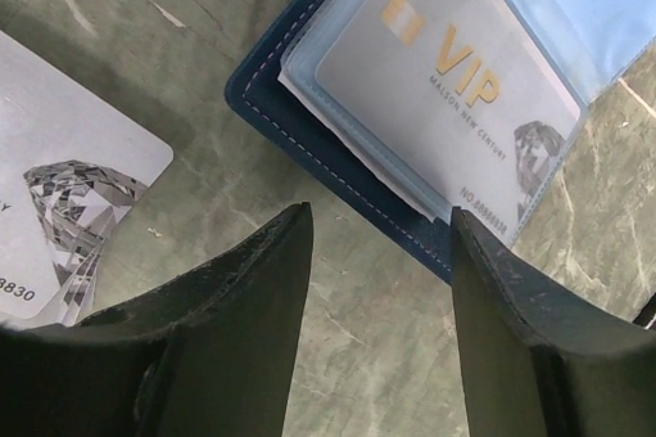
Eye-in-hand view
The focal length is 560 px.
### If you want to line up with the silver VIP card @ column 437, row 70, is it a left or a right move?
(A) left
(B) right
(B)

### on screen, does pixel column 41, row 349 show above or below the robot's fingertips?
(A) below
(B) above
(A)

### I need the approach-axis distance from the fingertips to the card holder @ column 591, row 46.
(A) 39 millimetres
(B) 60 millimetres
(B)

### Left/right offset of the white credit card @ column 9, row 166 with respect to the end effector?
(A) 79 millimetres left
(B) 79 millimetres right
(A)

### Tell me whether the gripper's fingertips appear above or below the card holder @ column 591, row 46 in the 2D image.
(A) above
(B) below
(B)

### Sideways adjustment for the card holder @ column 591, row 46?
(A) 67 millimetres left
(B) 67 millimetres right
(B)

